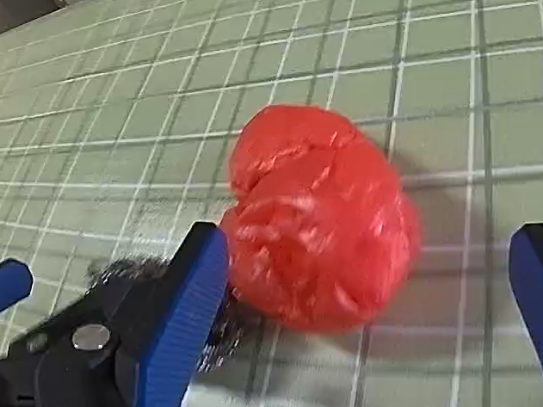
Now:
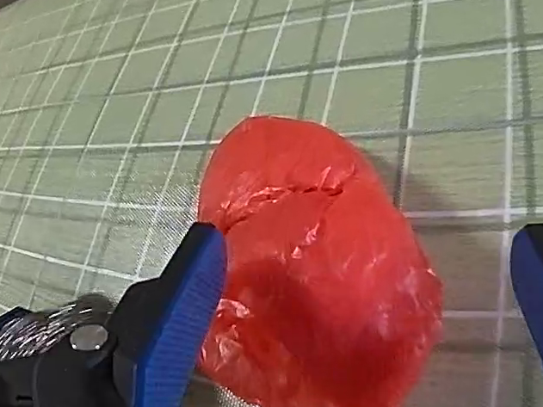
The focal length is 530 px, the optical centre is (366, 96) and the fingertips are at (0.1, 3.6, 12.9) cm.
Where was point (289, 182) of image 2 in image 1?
[307, 142]
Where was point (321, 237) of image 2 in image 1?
[329, 188]
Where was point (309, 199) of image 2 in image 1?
[321, 156]
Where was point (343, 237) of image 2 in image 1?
[346, 190]
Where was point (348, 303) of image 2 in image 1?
[349, 242]
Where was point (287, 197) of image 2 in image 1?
[305, 154]
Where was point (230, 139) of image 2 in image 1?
[253, 123]
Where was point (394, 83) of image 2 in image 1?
[383, 83]
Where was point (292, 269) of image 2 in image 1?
[304, 215]
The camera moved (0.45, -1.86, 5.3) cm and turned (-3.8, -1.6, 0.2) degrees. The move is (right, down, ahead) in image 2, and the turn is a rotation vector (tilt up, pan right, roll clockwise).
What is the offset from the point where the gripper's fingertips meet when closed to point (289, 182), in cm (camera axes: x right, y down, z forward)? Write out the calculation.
Match in image 1: (307, 142)
Lens distortion: small
Corrected for the turn = (307, 142) rotated by (3.8, 1.6, -0.2) degrees = (322, 107)
Parallax in y = 107 − 182 = -75 px
Pixels from centre = 107 − 96 = 11 px
Depth = (focal length × move down − pixels from centre × move ahead) ÷ parallax = (530 × (-1.86) − 11 × 5.3) ÷ (-75) = (-985.8 − 58.3) ÷ (-75) = -1044.1 ÷ (-75) = 13.9 cm
Right of the camera = (x − centre x) × depth ÷ focal length = (289 − 366) × 13.9 ÷ 530 = -2.0 cm
Down from the camera = (y − centre y) × depth ÷ focal length = (182 − 96) × 13.9 ÷ 530 = 2.3 cm
Offset = (right, down, depth) − fingertips = (-2.0, 2.3, 13.9) − (0.1, 3.6, 12.9) = (-2.1, -1.3, 1.0) cm
Between the fingers? maybe
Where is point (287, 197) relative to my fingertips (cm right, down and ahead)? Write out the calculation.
Match in image 1: (305, 154)
Lens distortion: small
Corrected for the turn = (305, 154) rotated by (3.8, 1.6, -0.2) degrees = (320, 119)
Parallax in y = 119 − 197 = -78 px
Pixels from centre = 119 − 96 = 23 px
Depth = (focal length × move down − pixels from centre × move ahead) ÷ parallax = (530 × (-1.86) − 23 × 5.3) ÷ (-78) = (-985.8 − 121.9) ÷ (-78) = -1107.7 ÷ (-78) = 14.2 cm
Right of the camera = (x − centre x) × depth ÷ focal length = (287 − 366) × 14.2 ÷ 530 = -2.1 cm
Down from the camera = (y − centre y) × depth ÷ focal length = (197 − 96) × 14.2 ÷ 530 = 2.7 cm
Offset = (right, down, depth) − fingertips = (-2.1, 2.7, 14.2) − (0.1, 3.6, 12.9) = (-2.2, -0.9, 1.3) cm
Between the fingers? maybe
